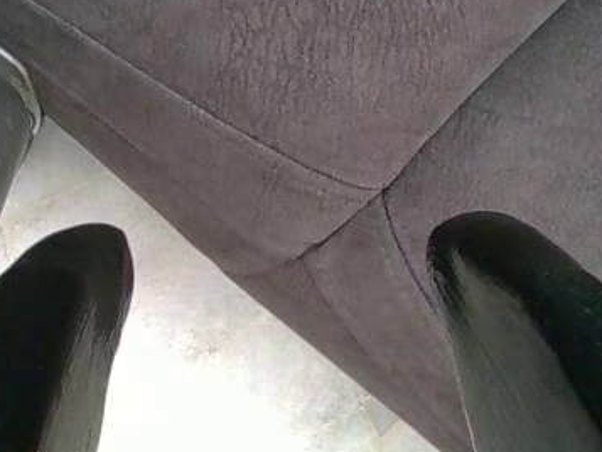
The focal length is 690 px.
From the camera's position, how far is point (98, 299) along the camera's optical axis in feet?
0.253

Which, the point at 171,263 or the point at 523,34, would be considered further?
the point at 171,263

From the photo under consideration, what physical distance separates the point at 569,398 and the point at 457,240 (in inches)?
1.26

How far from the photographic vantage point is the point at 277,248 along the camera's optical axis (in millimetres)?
301

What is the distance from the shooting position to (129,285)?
9.9 centimetres

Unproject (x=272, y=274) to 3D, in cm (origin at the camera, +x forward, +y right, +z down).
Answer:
(32.0, -1.4, 2.1)

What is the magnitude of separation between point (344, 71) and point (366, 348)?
0.149 metres

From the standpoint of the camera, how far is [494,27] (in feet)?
0.758

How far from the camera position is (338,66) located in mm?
226

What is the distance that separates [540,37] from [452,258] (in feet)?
0.549

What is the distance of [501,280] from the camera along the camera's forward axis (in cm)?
8.4

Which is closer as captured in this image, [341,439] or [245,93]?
[245,93]

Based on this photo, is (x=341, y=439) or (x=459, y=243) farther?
(x=341, y=439)

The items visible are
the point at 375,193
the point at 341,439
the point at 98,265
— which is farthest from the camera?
the point at 341,439

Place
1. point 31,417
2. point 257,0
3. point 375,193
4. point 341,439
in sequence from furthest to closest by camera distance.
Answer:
1. point 341,439
2. point 375,193
3. point 257,0
4. point 31,417

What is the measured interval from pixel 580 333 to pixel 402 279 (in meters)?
0.213

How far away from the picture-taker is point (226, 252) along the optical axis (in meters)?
0.322

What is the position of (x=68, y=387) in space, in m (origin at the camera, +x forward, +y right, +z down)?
(0.065, -0.023, 0.016)

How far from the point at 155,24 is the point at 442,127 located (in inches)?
4.19

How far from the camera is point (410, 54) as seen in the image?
0.227 m

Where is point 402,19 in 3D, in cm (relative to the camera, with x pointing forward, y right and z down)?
(22.0, 3.2, -6.7)

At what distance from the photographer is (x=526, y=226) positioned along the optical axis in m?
0.094

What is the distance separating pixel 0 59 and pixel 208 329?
1.403 ft
